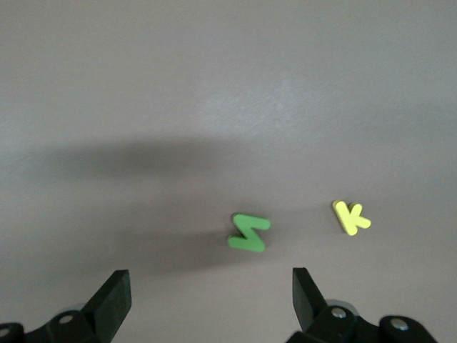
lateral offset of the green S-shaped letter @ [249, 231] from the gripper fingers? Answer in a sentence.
The side offset from the fingertips to the green S-shaped letter @ [249, 231] works out to 28 millimeters to the right.

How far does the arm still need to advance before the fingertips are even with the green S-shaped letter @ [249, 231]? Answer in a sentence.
The forward distance from the fingertips along the gripper's pointing direction to the green S-shaped letter @ [249, 231] is 70 millimeters.

